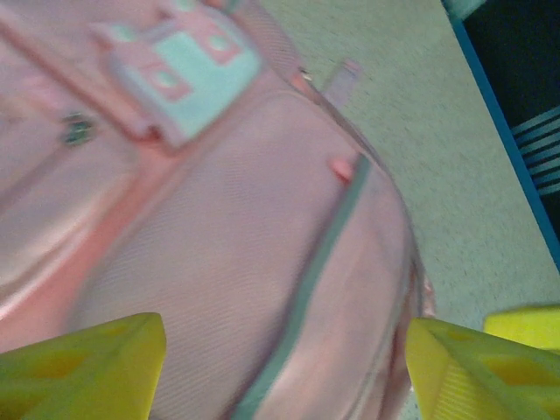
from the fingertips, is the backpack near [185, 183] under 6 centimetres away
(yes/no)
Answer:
No.
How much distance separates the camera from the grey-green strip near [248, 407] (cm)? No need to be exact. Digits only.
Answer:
15
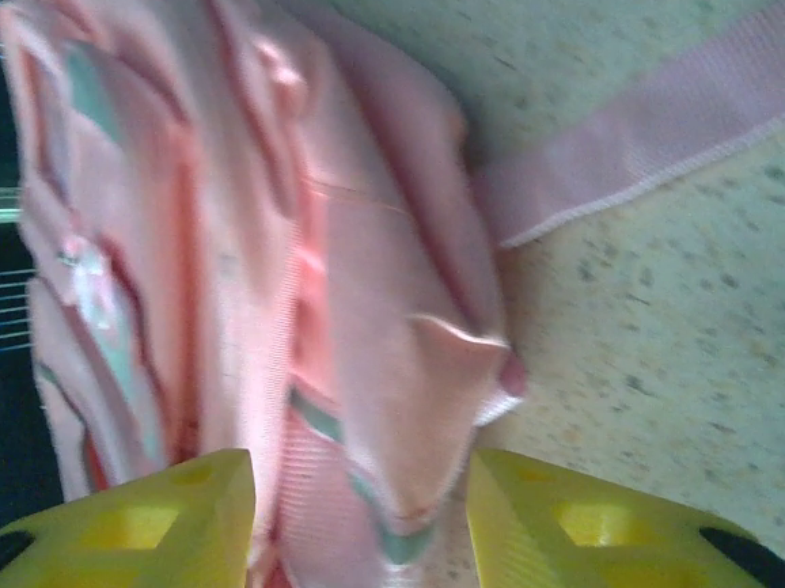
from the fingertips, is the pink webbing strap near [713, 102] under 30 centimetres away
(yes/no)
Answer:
Yes.
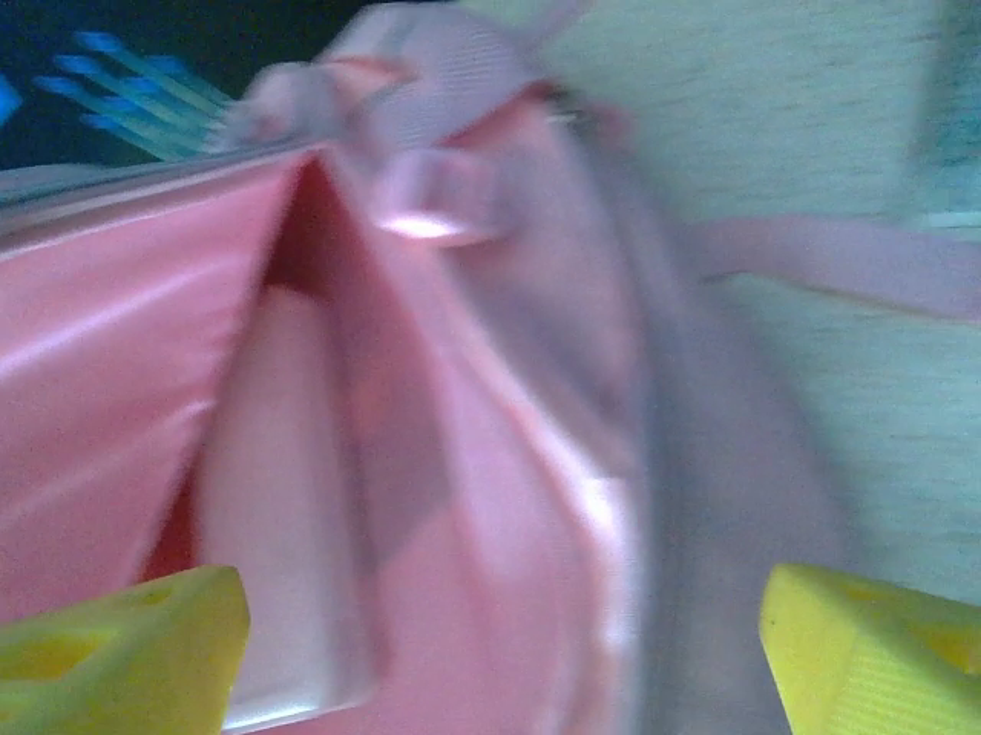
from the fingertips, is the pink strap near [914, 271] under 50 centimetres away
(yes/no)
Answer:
Yes.
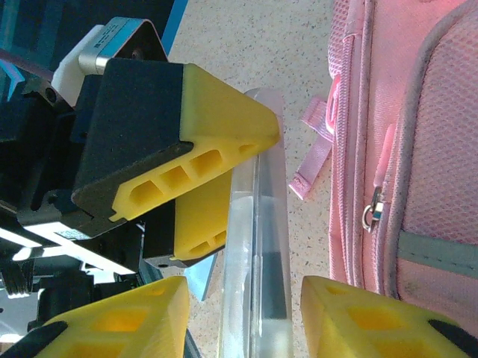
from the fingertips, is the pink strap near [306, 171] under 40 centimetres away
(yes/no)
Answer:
Yes.
